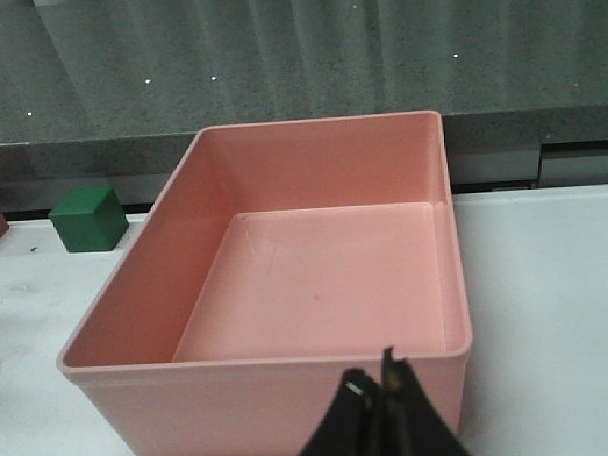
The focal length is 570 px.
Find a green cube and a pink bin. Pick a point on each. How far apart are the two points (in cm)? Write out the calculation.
Green cube: pixel (88, 220), depth ≈ 57.5 cm
Pink bin: pixel (293, 253), depth ≈ 55.8 cm
Difference across the image ≈ 20.8 cm
Depth difference = 57.5 - 55.8 = 1.7 cm
Distance = sqrt(difference across the image^2 + depth difference^2) = sqrt(20.8^2 + 1.7^2) = 20.9 cm
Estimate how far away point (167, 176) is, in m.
0.621
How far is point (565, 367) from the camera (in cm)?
42.3
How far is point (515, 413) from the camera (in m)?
0.395
